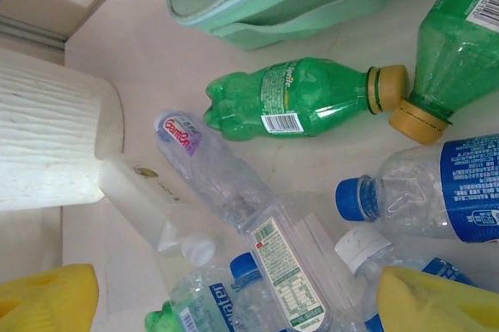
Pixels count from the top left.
Query: Treated as a south-up map, would the blue-capped bottle at x=438, y=191 lie to the north of the green Sprite bottle at x=304, y=97?
Result: yes
Query: If a flashlight at the blue-capped bottle at x=438, y=191 were aimed straight at the green Sprite bottle at x=304, y=97, which way across the photo would its beam point, right or left?
Result: left
Query: Going from the bottom of the image toward the top, which do you get to later: the blue-capped bottle at x=438, y=191 or the yellow cap at x=417, y=123?
Result: the yellow cap
Query: To move the yellow cap at x=417, y=123 away from the middle of the image, do I slide it right or left?
Result: right
Query: Suppose a hand passes sideways just in front of the lens, blocking the blue-capped bottle at x=438, y=191 later than the green Sprite bottle at x=304, y=97. From which side, left or right, did it enter?
Result: left
